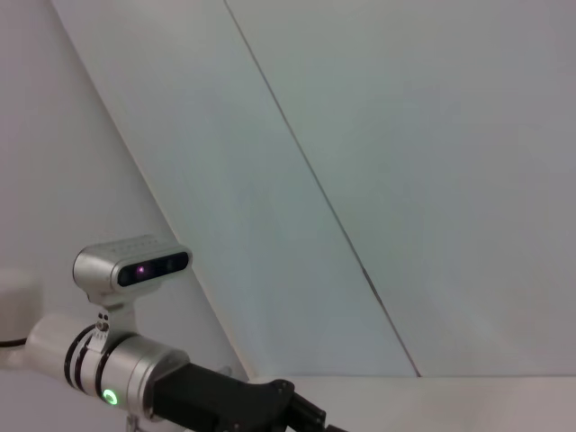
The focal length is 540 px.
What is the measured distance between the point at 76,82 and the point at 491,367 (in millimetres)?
744

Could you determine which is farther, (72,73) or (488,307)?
(72,73)

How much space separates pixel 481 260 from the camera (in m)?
0.539

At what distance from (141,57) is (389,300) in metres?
0.490

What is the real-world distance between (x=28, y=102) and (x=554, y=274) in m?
0.767

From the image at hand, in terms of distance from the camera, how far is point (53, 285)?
83.3cm

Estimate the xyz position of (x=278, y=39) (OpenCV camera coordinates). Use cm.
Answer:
(-1.7, -19.5, 59.9)

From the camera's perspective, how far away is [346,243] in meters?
0.655

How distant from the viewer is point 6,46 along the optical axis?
2.754 feet

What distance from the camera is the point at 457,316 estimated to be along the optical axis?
1.923 feet

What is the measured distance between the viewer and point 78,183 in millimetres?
873

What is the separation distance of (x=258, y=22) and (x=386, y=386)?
0.456 metres

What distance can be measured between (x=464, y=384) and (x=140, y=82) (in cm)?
60.8

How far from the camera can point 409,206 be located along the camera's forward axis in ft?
1.868

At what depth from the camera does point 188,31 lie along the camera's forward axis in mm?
697

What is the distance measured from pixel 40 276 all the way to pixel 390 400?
1.771ft

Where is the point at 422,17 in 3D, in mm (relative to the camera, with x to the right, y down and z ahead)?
(112, -174, 480)

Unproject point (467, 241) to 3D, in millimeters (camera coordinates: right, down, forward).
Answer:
(171, 24, 541)

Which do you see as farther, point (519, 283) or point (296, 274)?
point (296, 274)

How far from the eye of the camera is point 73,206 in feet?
2.831

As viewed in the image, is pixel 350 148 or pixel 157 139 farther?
pixel 157 139
